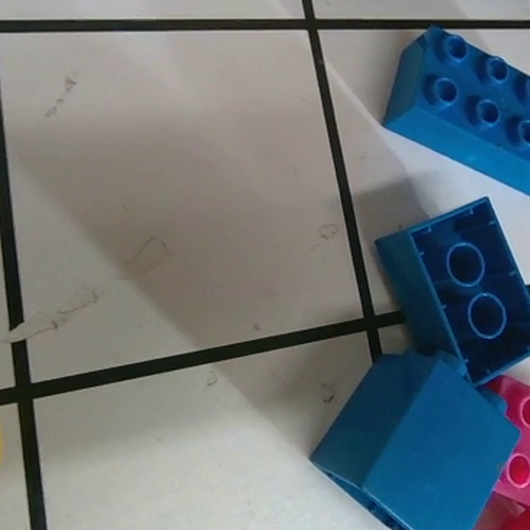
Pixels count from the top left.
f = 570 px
Suppose the upturned blue brick at (465, 288) gets bumped leftward in the photo. Does that move it toward the centre?
Answer: yes
Would the upturned blue brick at (465, 288) have a smaller row number than the blue eight-stud brick at (484, 111) in an image array where row 0 is the top?
Answer: no
Suppose the picture is drawn on a screen starting at its bottom row. Which shows up first, the upturned blue brick at (465, 288) or the blue eight-stud brick at (484, 111)?
Answer: the upturned blue brick
Which way should the upturned blue brick at (465, 288) be pushed to move it toward the nearest side edge of the photo, left or right?
Answer: right
